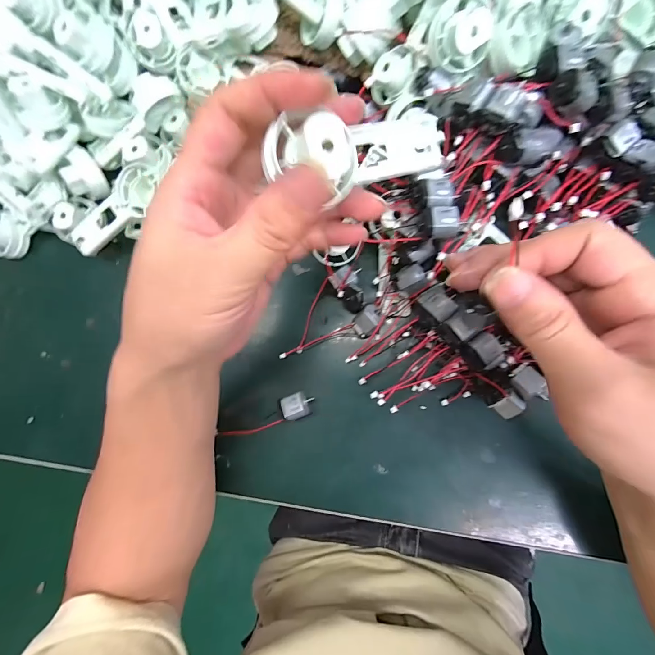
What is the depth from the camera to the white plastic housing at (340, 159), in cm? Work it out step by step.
Opposite edges: (261, 151), (444, 164)
Actual size across the line of sight ≈ 8.5 cm
Size in the image = √((444 - 261)² + (164 - 151)²) = 183 px
Focal length ≈ 340 px
Depth = focal length × actual size / size in the image = 340 × 8.5 / 183 = 15.8 cm
